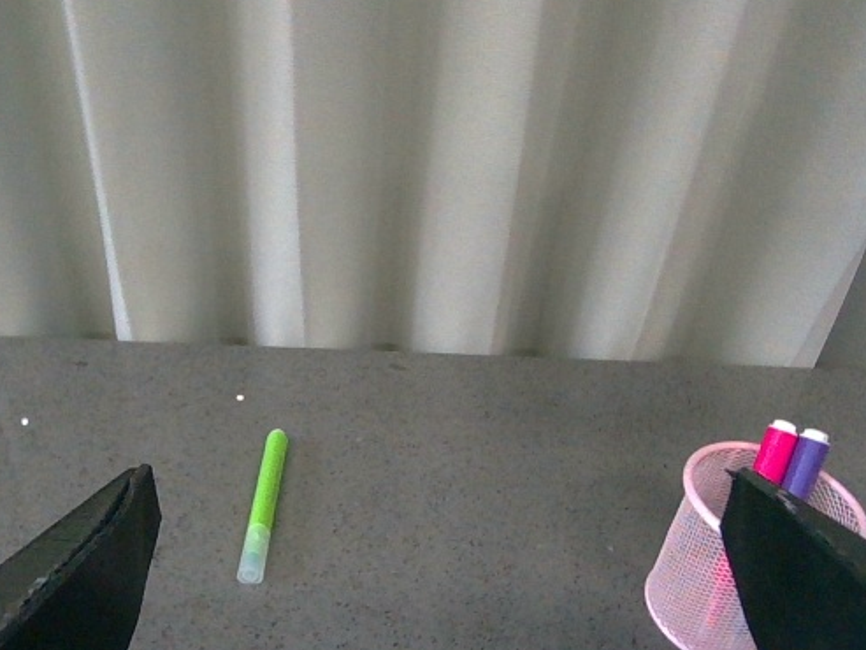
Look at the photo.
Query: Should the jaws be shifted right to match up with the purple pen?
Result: Yep.
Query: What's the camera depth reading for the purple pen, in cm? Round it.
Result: About 35 centimeters.
